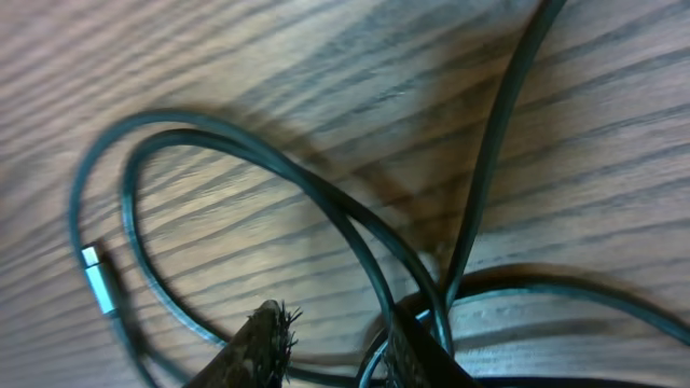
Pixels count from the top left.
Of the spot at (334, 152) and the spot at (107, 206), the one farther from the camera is the spot at (107, 206).
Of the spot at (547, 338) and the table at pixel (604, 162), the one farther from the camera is the spot at (547, 338).
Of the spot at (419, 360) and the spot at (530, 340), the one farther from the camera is the spot at (530, 340).
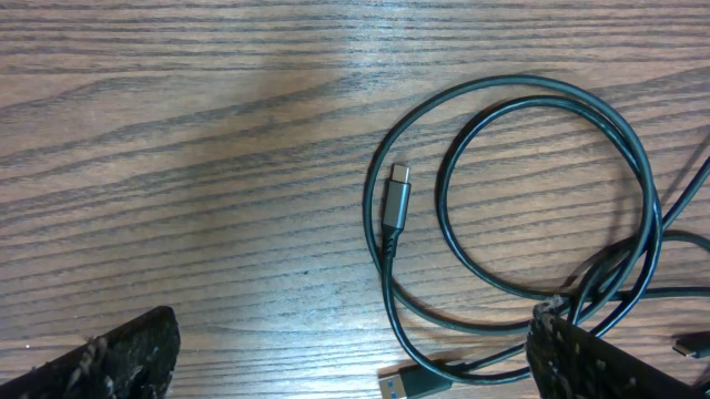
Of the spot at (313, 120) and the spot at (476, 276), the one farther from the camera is the spot at (476, 276).
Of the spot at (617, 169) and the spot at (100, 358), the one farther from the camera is the spot at (617, 169).
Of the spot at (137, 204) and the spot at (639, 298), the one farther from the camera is the spot at (639, 298).
